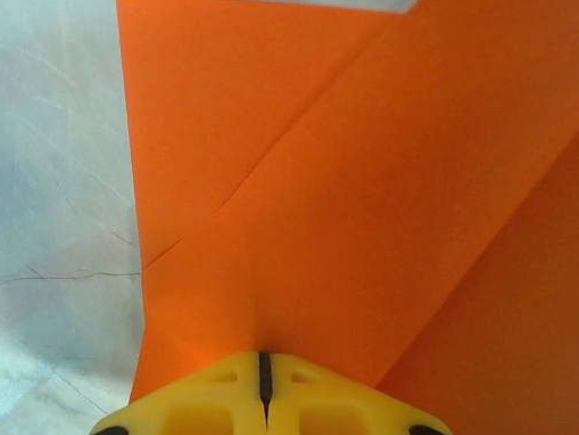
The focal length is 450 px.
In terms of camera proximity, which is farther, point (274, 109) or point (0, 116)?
point (0, 116)

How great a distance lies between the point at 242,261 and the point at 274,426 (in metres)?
0.030

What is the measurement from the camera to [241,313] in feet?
0.295

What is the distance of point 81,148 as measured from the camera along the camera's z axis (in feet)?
0.318

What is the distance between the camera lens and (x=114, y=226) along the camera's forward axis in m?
0.102

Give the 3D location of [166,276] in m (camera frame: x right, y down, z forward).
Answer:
(-0.027, 0.013, 0.097)

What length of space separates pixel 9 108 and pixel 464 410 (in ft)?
0.383

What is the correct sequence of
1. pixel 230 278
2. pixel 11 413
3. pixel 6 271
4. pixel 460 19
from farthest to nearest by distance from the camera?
pixel 11 413 > pixel 6 271 > pixel 230 278 > pixel 460 19

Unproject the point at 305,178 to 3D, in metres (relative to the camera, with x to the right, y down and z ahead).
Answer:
(0.002, -0.006, 0.071)

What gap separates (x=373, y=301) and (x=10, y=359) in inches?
6.01

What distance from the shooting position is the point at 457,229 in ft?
0.208

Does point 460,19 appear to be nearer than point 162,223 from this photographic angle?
Yes

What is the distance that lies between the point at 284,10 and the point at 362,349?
0.056 metres

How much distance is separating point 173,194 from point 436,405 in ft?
0.198

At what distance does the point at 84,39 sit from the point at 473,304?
0.084 metres

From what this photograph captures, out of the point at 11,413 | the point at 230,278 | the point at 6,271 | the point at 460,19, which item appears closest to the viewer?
the point at 460,19

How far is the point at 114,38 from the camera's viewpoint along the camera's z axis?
80 mm

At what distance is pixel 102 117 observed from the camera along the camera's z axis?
9.0 centimetres

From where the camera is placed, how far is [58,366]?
144 millimetres

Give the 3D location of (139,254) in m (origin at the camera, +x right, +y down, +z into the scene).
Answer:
(-0.035, 0.009, 0.101)

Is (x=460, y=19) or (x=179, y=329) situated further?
(x=179, y=329)

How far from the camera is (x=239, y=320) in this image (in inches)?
3.58

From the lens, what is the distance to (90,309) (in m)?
0.120
